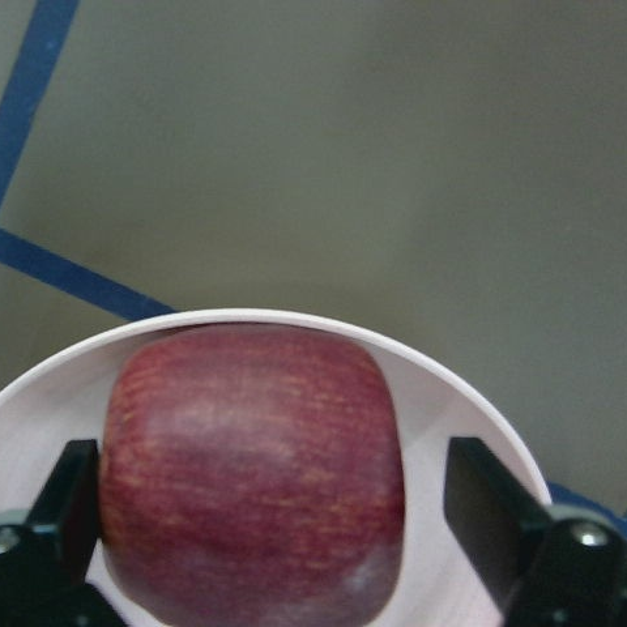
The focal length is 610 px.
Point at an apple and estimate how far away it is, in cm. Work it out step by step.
Location: (250, 482)
Endpoints: (99, 474), (401, 474)
Apparent size = 401 - 99 = 302 px
Real size ~ 6.4 cm
Distance = focal length * real size / apparent size = 610 * 6.4 / 302 = 12.9 cm
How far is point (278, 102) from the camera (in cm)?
16.4
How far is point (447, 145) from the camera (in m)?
0.168
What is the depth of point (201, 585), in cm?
12.4
